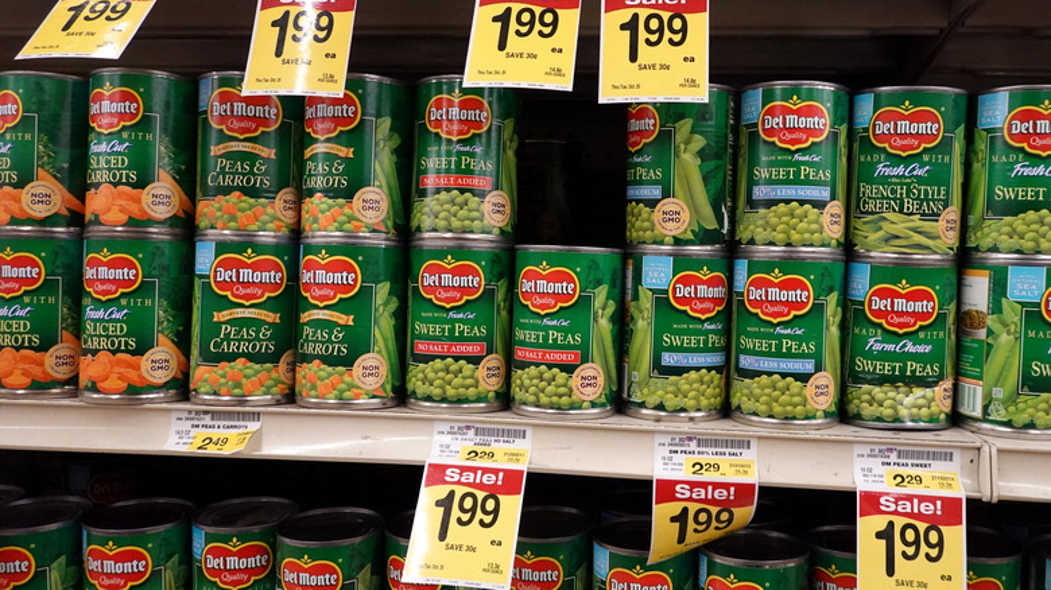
Query: What's the overall length of the metal can at <787, 336>?
Result: 11.7cm
Query: Can you estimate how wide the del monte logo at <906, 128> actually is?
Result: 4.8cm
Query: How much is the width of the red del monte shield logo at <248, 278>?
Result: 5.2cm
Query: Can I get the width of the metal can at <787, 336>?
Result: 7.2cm
Query: Guess how far the red del monte shield logo at <248, 278> is from the lens.
Result: 76.7cm
